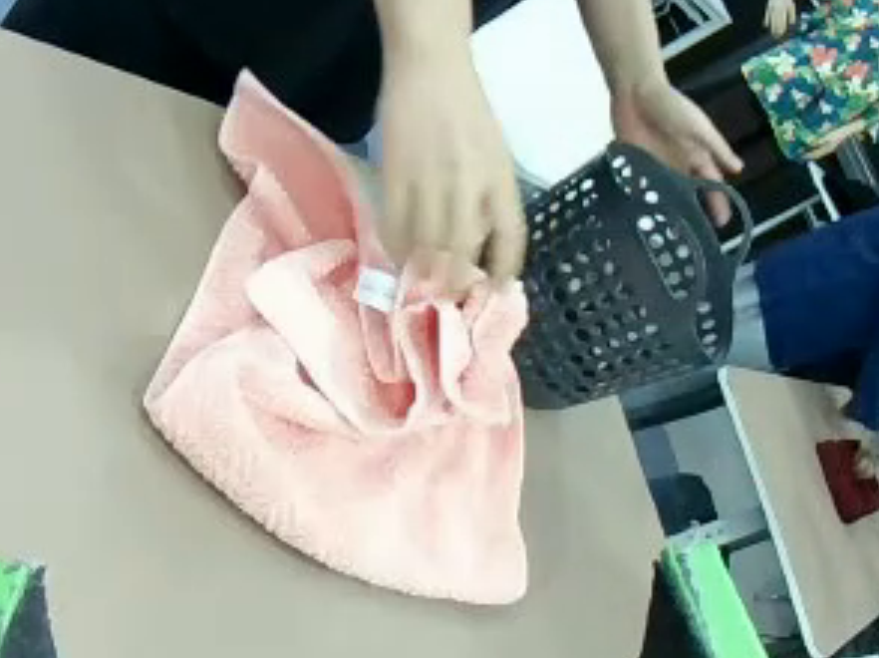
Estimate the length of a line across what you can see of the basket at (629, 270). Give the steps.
Physical size: about 22.5 cm
Edges: (624, 388), (644, 153)
Size in pixels = sqrt((644 - 624)^2 + (388 - 153)^2) = 236 px
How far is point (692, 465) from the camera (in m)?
2.675
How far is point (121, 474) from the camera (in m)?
0.636
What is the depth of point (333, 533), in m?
0.748
